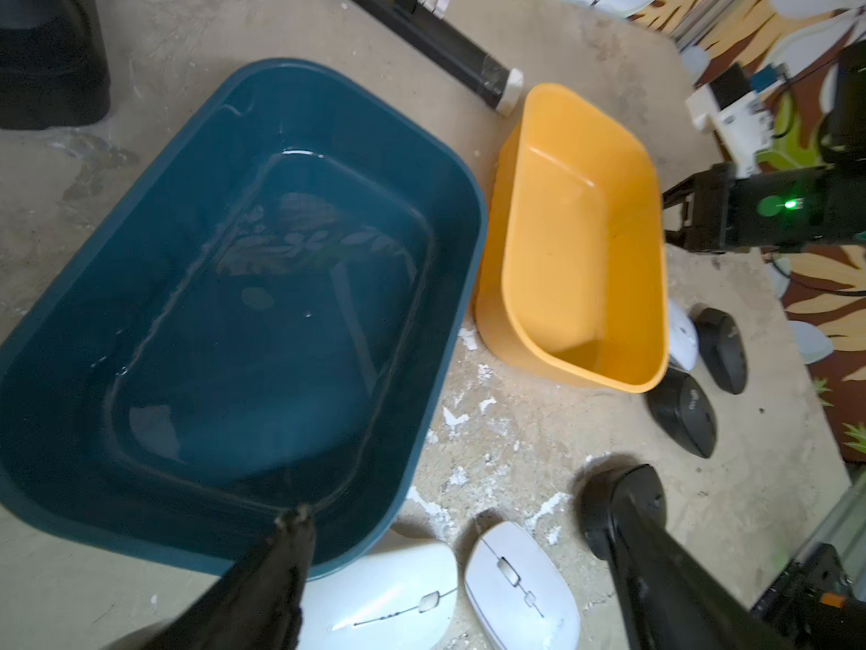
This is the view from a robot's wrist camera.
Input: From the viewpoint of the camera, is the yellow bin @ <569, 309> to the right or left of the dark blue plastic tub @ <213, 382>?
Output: right
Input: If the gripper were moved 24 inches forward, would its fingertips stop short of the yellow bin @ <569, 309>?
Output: no
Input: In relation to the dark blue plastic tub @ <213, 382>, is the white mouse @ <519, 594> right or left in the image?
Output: right
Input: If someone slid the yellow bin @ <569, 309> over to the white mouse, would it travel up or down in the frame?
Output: down
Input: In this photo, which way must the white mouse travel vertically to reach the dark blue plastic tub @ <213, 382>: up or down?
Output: up
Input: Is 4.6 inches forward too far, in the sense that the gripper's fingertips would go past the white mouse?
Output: yes
